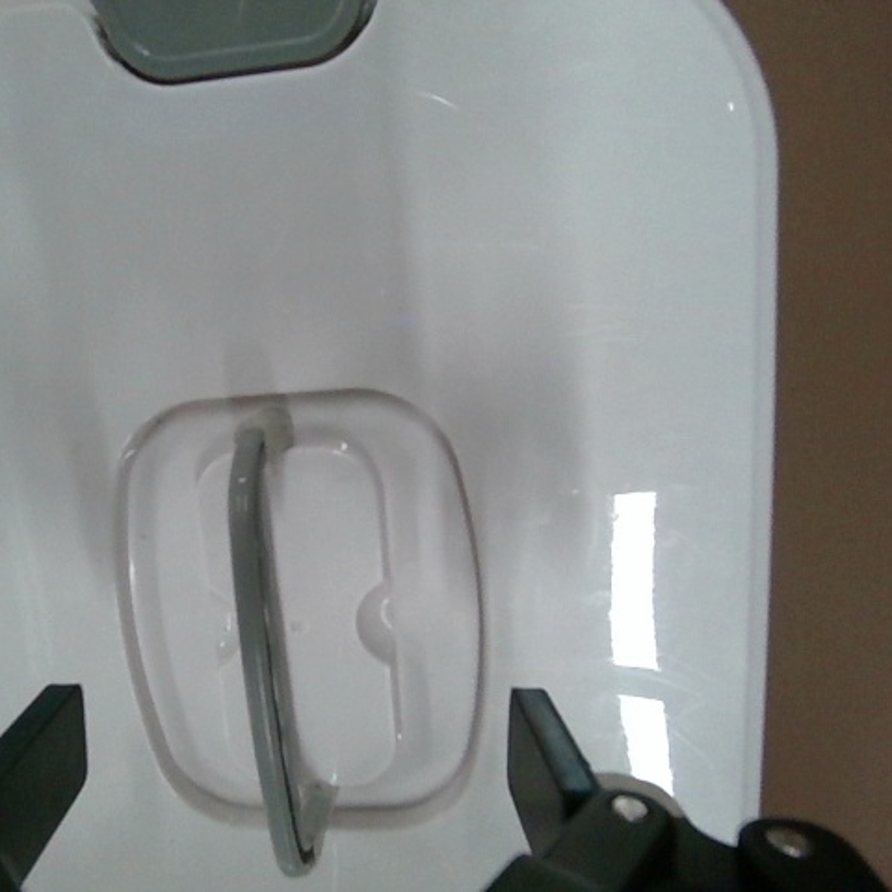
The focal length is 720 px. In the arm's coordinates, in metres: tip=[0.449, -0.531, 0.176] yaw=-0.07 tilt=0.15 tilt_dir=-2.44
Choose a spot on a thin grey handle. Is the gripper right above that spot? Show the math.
Thin grey handle: at (296, 803)
Going straight down, the gripper lands at: (297, 726)
Error right in the picture ~ 0.000 m
Error up in the picture ~ -0.022 m
Picture right, in the arm's axes = (cos(yaw), sin(yaw)) = (cos(-0.07), sin(-0.07)) = (0.998, -0.070)
Picture up, in the arm's axes = (-sin(yaw), cos(yaw)) = (0.070, 0.998)
Move = error right * picture right + error up * picture up = 0.000 * (0.998, -0.070) + (-0.022) * (0.070, 0.998) = (-0.002, -0.022) m
Goal = tip + move = (0.449, -0.531) + (-0.002, -0.022) = (0.447, -0.553) m
Length of the move = sqrt((-0.002)**2 + (-0.022)**2) = 0.022 m
Lined up (within 0.02 m)? 0.022 >= 0.02, so no
